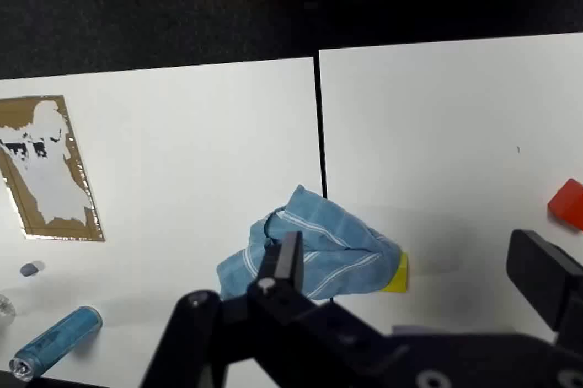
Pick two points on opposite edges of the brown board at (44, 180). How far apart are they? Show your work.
True span ≈ 29.0 cm
Edges: (19, 98), (62, 238)
Apparent span = √((62 - 19)² + (238 - 98)²) = 146 px
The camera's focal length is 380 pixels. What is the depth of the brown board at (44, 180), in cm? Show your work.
Depth = focal length × true span / apparent span = 380 × 29.0 / 146 = 75.5 cm
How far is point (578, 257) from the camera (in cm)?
57.8
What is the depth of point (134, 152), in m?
0.692
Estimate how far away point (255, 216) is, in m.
0.681
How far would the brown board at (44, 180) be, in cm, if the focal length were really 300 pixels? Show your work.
Depth = focal length × true span / apparent span = 300 × 29.0 / 146 = 59.6 cm
